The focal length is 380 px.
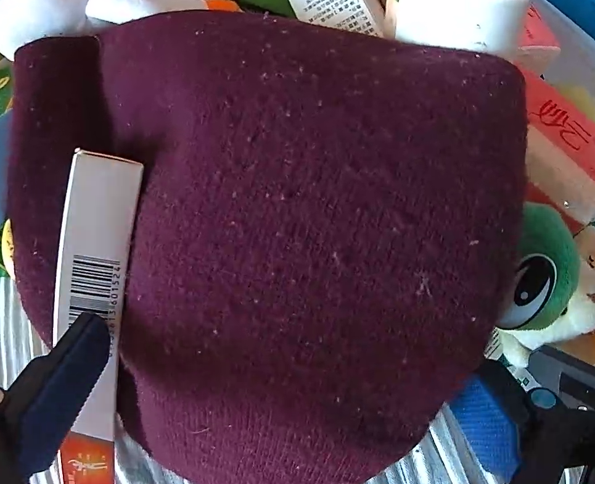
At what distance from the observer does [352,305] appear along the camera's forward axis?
3.23 inches

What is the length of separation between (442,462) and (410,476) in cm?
1.7

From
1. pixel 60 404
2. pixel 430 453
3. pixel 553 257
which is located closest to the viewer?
pixel 60 404

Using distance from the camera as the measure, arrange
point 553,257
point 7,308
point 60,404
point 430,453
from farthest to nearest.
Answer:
point 7,308
point 430,453
point 553,257
point 60,404

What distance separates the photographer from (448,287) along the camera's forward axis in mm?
77

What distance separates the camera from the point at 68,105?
0.391 feet

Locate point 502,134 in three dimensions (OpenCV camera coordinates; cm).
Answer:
(4.8, -2.4, 7.7)

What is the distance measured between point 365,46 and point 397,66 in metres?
0.013

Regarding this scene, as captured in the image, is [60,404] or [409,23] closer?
[60,404]

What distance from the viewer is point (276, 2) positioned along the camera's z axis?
0.628ft

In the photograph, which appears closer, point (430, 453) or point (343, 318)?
point (343, 318)

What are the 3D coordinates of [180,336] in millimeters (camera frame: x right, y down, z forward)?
(-30, 25, 96)

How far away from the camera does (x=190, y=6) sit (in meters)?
0.145

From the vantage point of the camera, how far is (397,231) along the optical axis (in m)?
0.079

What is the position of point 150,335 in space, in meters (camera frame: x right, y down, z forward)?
(-0.041, 0.027, 0.101)

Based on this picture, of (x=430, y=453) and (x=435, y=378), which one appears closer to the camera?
(x=435, y=378)

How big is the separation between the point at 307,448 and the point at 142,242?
0.236ft

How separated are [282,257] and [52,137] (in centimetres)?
10.1

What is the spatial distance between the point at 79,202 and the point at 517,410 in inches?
4.88

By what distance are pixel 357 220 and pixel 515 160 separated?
41 millimetres

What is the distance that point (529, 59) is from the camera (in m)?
0.197

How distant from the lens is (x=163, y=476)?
14.8 cm

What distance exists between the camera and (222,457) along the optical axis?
90 millimetres
